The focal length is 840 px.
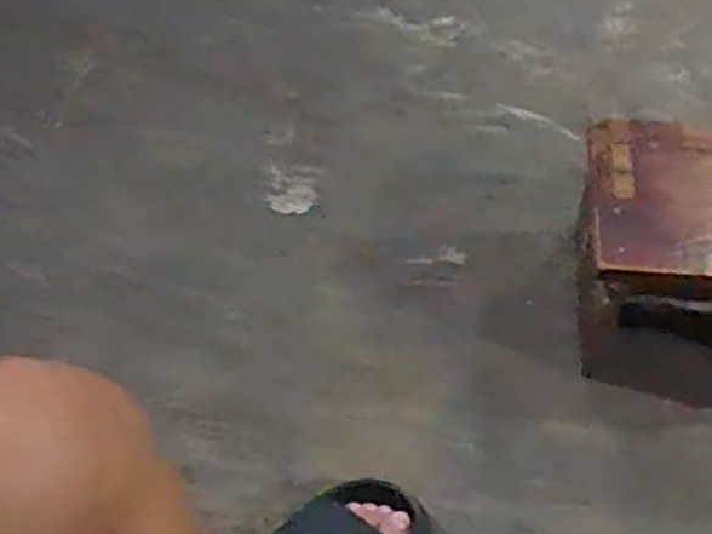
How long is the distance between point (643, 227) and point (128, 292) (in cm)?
58.5

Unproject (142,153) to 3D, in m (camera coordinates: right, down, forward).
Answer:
(-0.323, -0.173, 1.276)

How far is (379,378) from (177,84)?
641 millimetres

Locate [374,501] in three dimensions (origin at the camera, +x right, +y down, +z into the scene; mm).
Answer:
(18, 223, 803)

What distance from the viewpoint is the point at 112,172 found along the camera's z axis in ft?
4.25

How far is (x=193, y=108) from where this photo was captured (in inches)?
51.17

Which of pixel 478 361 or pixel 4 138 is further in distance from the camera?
pixel 4 138

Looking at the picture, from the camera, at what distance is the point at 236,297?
104.0cm

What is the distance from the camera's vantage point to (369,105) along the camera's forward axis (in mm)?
1260

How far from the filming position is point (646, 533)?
2.659 feet

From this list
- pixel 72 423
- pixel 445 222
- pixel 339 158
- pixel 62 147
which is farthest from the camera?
pixel 62 147

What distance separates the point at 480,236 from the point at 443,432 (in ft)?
0.95

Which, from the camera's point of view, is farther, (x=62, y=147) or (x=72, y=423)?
(x=62, y=147)

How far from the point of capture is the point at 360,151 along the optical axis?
121.7 cm

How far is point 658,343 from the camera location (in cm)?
92.9

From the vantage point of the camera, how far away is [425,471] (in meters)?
0.86

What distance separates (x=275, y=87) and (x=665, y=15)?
2.175ft

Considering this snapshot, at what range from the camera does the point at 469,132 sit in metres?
1.22

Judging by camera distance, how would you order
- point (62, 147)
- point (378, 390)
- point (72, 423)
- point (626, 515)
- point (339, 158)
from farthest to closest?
point (62, 147) → point (339, 158) → point (378, 390) → point (626, 515) → point (72, 423)

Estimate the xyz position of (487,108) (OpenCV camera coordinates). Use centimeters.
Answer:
(19.4, -23.5, 123.3)

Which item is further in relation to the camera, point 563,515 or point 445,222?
point 445,222

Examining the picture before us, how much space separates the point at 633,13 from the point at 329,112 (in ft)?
1.78

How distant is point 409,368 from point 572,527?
0.810ft
